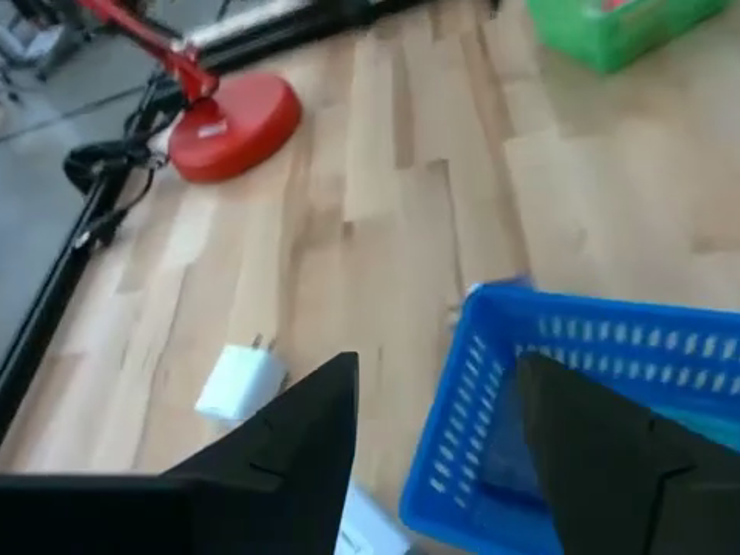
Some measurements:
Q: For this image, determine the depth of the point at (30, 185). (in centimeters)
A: About 287.1 centimeters.
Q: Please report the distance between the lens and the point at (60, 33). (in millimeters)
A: About 3828 millimeters.
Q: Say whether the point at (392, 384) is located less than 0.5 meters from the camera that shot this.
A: Yes.
